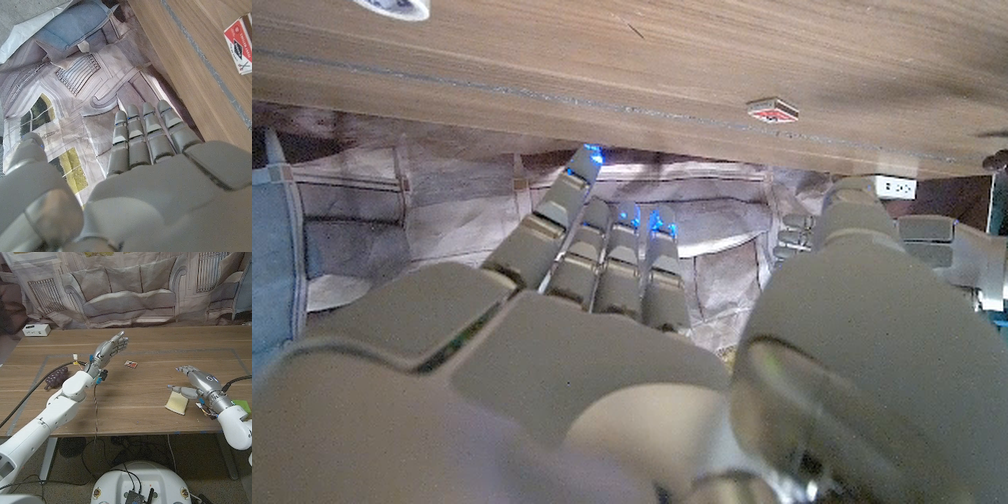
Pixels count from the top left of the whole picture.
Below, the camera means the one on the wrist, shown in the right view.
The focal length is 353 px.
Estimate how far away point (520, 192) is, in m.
0.632
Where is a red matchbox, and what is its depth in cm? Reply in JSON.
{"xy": [774, 110], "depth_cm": 38.5}
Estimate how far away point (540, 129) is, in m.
0.611
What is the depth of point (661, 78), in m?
0.348
